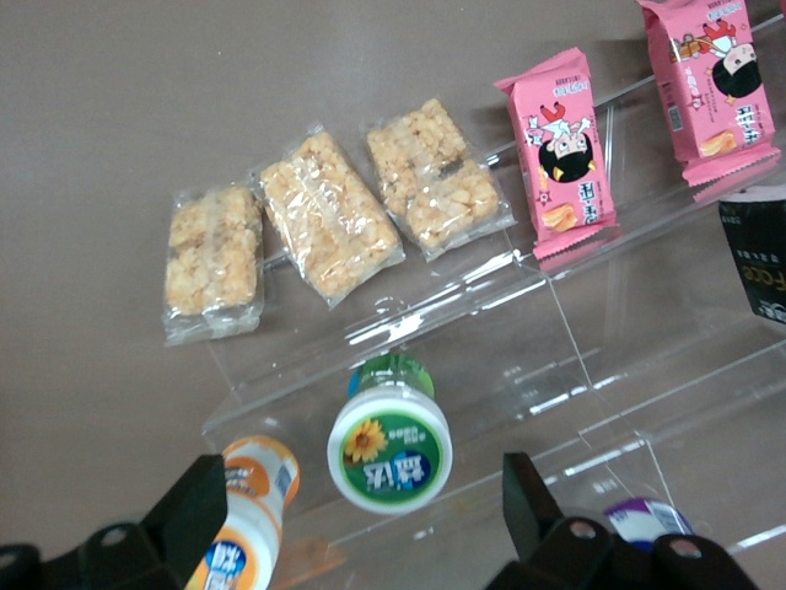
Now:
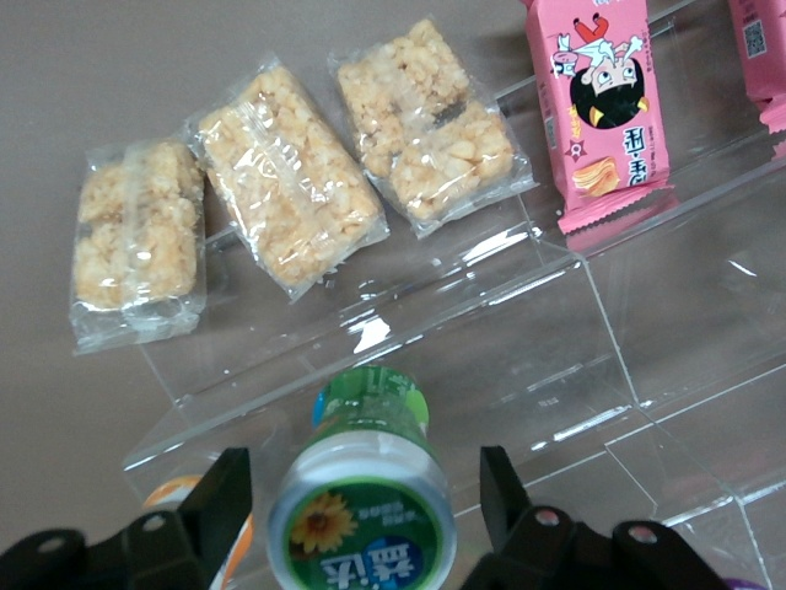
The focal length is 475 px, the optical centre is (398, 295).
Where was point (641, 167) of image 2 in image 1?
[593, 211]
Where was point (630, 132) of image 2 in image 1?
[583, 185]
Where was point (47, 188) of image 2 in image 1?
[138, 220]
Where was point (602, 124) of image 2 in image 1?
[563, 179]
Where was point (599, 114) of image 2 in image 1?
[561, 172]
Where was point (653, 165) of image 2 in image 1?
[602, 209]
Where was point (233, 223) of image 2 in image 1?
[286, 248]
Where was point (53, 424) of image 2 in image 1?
[130, 408]
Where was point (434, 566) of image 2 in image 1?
[437, 473]
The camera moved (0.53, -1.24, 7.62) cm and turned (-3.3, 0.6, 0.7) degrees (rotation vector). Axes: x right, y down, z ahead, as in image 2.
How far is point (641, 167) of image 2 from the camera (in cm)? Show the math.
Same point in image 1: (593, 211)
Lens distortion: small
With the camera's turn undone = (593, 211) rotated by (3.3, -0.6, -0.7) degrees = (588, 181)
Disparity in x = 588 - 641 = -53 px
Pixels from centre = 588 - 398 = 190 px
Depth = (focal length * move right - pixels from centre * move ahead) / disparity = (475 * 0.53 - 190 * 7.62) / (-53) = (251.75 - 1447.8) / (-53) = -1196.05 / (-53) = 22.6 cm
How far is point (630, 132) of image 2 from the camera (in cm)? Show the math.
Same point in image 1: (583, 185)
Lens distortion: small
With the camera's turn undone = (583, 185) rotated by (3.3, -0.6, -0.7) degrees = (579, 154)
Disparity in x = 579 - 630 = -51 px
Pixels from centre = 579 - 398 = 181 px
Depth = (focal length * move right - pixels from centre * move ahead) / disparity = (475 * 0.53 - 181 * 7.62) / (-51) = (251.75 - 1379.22) / (-51) = -1127.47 / (-51) = 22.1 cm
